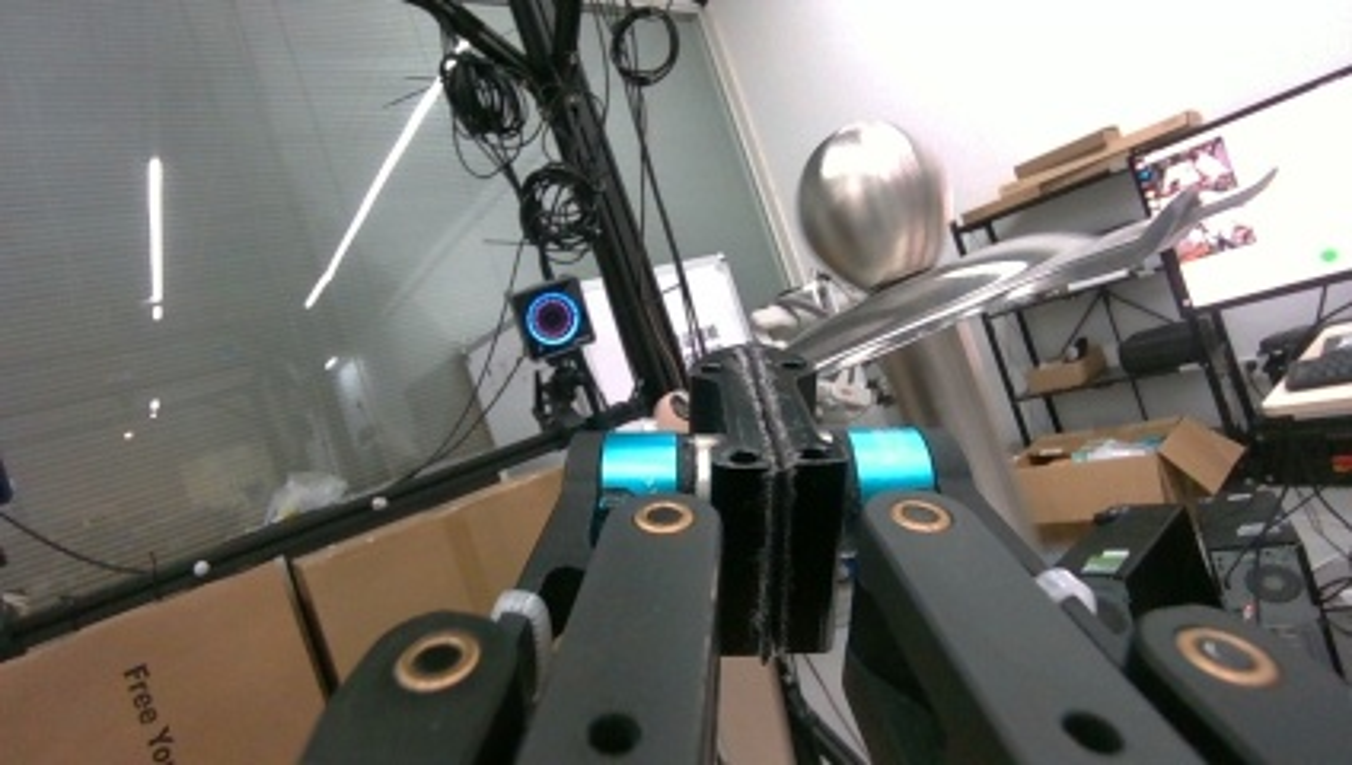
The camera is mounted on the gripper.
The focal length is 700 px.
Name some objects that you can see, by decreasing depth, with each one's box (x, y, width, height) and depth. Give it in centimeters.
cardboard box: [1027, 344, 79, 51]; 282.3 cm
cardboard box: [1014, 124, 108, 54]; 256.0 cm
cardboard box: [1014, 418, 230, 105]; 218.5 cm
cardboard box: [293, 469, 268, 213]; 189.9 cm
cardboard box: [0, 561, 322, 204]; 155.8 cm
black coiled cable: [609, 6, 70, 80]; 147.9 cm
black coiled cable: [440, 51, 93, 127]; 147.3 cm
black coiled cable: [520, 163, 79, 89]; 143.7 cm
monitor screen: [1132, 67, 220, 239]; 130.1 cm
keyboard: [1285, 347, 67, 45]; 122.7 cm

